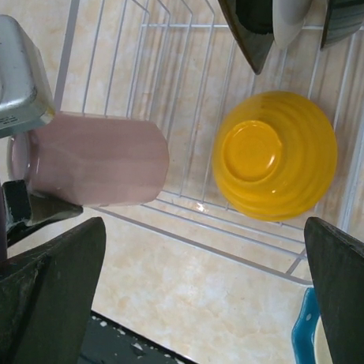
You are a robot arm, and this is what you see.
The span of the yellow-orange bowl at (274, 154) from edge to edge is 117mm.
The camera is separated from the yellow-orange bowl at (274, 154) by 283mm.
